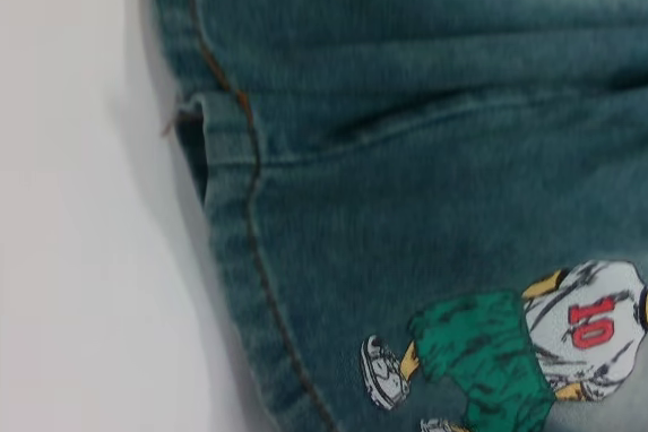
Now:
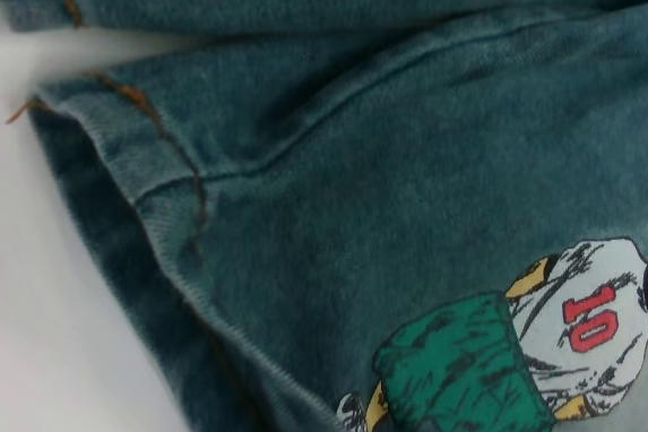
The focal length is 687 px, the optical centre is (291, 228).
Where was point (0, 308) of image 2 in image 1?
[157, 270]
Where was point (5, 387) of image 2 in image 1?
[157, 324]
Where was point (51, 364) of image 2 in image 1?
[187, 313]
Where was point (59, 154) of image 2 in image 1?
[201, 167]
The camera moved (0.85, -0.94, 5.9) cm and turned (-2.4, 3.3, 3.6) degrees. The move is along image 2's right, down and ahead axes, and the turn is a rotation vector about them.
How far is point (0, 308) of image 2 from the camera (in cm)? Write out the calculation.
Same point in image 1: (157, 270)
Lens distortion: small
Without the rotation = (157, 270) rotated by (2.4, -3.3, -3.6) degrees = (118, 251)
Shift in x = 118 - 0 = 118 px
Pixels from centre = 118 - 291 = -173 px
Depth = (focal length × move right - pixels from centre × move ahead) / shift = (687 × 0.85 - (-173) × 5.9) / 118 = (583.95 - (-1020.7)) / 118 = 1604.65 / 118 = 13.6 cm
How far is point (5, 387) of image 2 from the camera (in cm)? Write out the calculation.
Same point in image 1: (157, 324)
Lens distortion: small
Without the rotation = (157, 324) rotated by (2.4, -3.3, -3.6) degrees = (122, 305)
Shift in x = 122 - 5 = 117 px
Pixels from centre = 122 - 291 = -169 px
Depth = (focal length × move right - pixels from centre × move ahead) / shift = (687 × 0.85 - (-169) × 5.9) / 117 = (583.95 - (-997.1)) / 117 = 1581.05 / 117 = 13.5 cm
